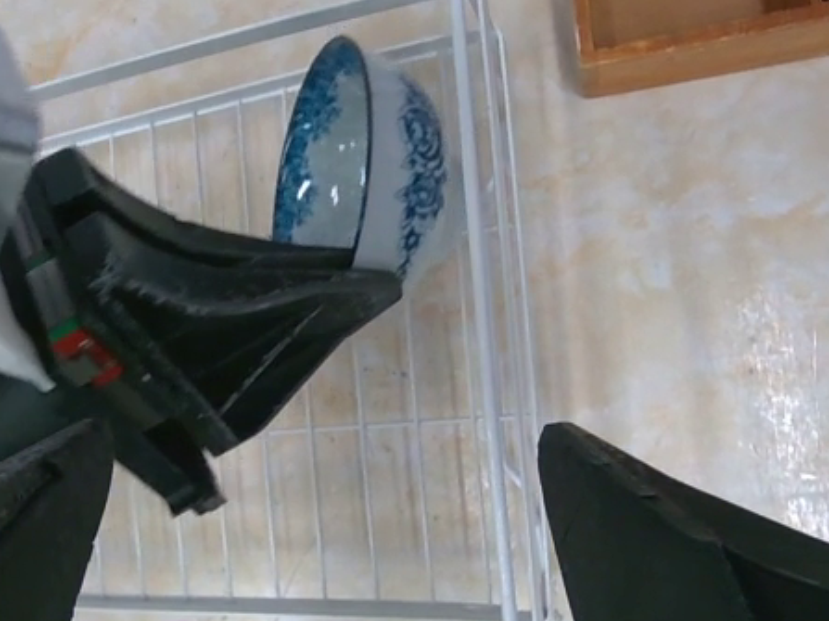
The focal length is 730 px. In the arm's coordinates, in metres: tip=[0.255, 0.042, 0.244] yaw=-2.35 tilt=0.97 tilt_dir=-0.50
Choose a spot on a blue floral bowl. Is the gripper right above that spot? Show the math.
Blue floral bowl: at (390, 201)
Where the gripper would land: (500, 389)
Offset right in the image ≈ -0.015 m
Offset up in the image ≈ 0.068 m
Image right, in the arm's axes = (cos(yaw), sin(yaw)) = (cos(-2.35), sin(-2.35)) = (-0.703, -0.711)
Image up, in the arm's axes = (-sin(yaw), cos(yaw)) = (0.711, -0.703)
Move = offset right · image right + offset up · image up = -0.015 · (-0.703, -0.711) + 0.068 · (0.711, -0.703) = (0.059, -0.037) m
Target = tip + move = (0.255, 0.042) + (0.059, -0.037) = (0.314, 0.005) m
Length of the move = √(0.059² + (-0.037)²) = 0.070 m
Lined up (within 0.02 m)? 0.070 ≥ 0.02, so no
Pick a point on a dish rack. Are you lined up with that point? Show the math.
Dish rack: at (382, 508)
Where the gripper would land: (500, 389)
Offset right in the image ≈ -0.063 m
Offset up in the image ≈ -0.066 m
Image right, in the arm's axes = (cos(yaw), sin(yaw)) = (cos(-2.35), sin(-2.35)) = (-0.703, -0.711)
Image up, in the arm's axes = (-sin(yaw), cos(yaw)) = (0.711, -0.703)
Move = offset right · image right + offset up · image up = -0.063 · (-0.703, -0.711) + (-0.066) · (0.711, -0.703) = (-0.003, 0.091) m
Target = tip + move = (0.255, 0.042) + (-0.003, 0.091) = (0.252, 0.133) m
Length of the move = √((-0.003)² + 0.091²) = 0.091 m
Lined up (within 0.02 m)? 0.091 ≥ 0.02, so no
